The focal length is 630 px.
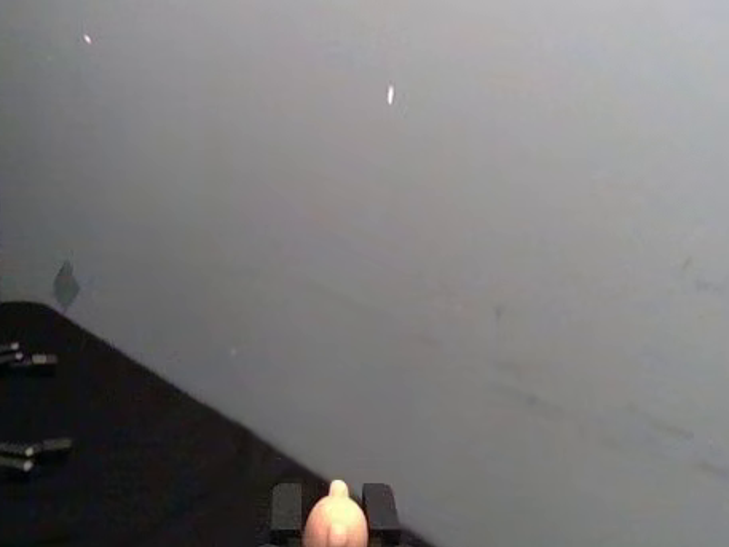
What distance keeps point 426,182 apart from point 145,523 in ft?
1.174

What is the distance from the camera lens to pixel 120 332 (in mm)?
774

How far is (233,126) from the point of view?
23.99 inches

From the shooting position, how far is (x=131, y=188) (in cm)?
71.6

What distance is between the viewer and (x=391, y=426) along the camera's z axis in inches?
21.83

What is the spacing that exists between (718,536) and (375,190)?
0.342 m

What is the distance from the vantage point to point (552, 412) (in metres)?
0.470

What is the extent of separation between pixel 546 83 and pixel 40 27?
0.656 m

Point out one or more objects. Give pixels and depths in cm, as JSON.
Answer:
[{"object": "knob", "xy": [334, 528], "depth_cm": 14.1}]

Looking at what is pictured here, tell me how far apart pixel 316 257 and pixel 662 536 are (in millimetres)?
342

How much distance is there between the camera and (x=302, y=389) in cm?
60.8

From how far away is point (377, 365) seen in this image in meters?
0.553

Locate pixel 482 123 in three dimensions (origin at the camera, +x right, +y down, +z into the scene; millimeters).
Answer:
(84, -108, 469)

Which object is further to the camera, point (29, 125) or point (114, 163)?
point (29, 125)

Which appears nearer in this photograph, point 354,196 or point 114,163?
point 354,196

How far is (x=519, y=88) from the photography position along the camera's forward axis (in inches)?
17.74

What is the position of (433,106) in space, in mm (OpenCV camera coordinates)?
(51, -126, 489)

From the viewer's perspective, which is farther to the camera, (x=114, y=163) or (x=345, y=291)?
(x=114, y=163)
